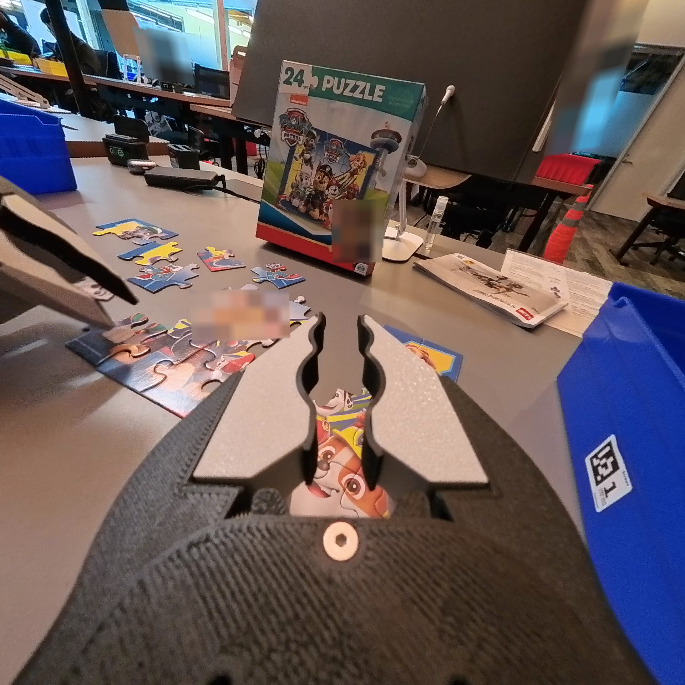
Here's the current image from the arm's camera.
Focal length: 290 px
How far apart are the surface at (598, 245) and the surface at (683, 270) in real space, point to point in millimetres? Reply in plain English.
Approximately 868 mm.
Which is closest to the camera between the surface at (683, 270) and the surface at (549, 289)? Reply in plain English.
The nearer one is the surface at (549, 289).
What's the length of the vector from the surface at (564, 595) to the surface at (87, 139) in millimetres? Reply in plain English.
The distance is about 1051 mm.
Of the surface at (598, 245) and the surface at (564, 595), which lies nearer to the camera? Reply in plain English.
It looks like the surface at (564, 595) is nearer.
